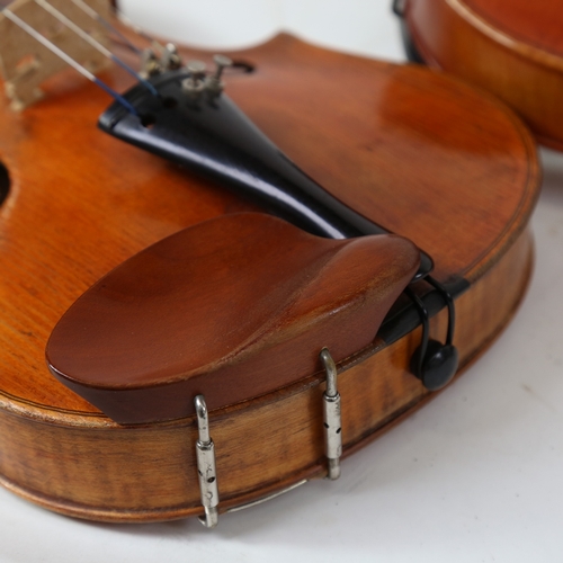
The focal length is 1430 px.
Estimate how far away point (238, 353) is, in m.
0.38
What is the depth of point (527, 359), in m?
0.50
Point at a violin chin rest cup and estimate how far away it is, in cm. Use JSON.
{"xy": [225, 314], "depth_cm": 40.3}
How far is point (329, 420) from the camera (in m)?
0.42
